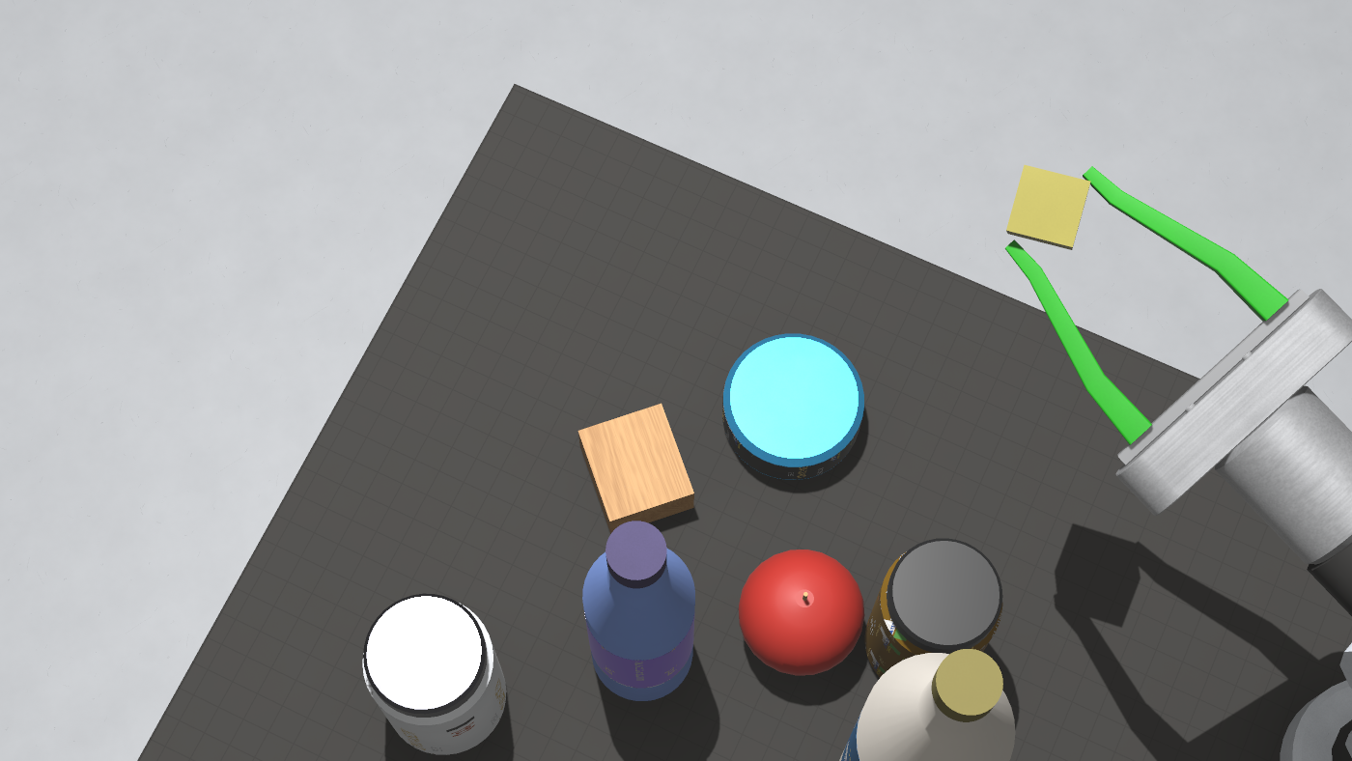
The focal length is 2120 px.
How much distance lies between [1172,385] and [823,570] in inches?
10.53

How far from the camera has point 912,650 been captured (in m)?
1.15

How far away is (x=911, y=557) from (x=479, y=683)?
24.2 cm

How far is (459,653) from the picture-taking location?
113.2 cm

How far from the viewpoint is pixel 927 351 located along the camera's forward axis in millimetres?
1319

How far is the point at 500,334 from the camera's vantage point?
52.05 inches

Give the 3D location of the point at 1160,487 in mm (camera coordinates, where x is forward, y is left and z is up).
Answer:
(956, -218, -48)

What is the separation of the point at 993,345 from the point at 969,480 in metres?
0.09

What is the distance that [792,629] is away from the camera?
1195mm

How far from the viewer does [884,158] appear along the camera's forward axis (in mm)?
2315

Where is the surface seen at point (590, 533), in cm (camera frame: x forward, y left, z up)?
(127.9, 5.2, -9.2)

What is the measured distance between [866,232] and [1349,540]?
1.37m

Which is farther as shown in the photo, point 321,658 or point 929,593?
point 321,658

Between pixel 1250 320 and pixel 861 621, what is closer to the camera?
pixel 861 621

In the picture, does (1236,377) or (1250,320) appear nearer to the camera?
(1236,377)

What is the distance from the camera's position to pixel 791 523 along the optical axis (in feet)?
4.21

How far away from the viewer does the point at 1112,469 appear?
1294 mm
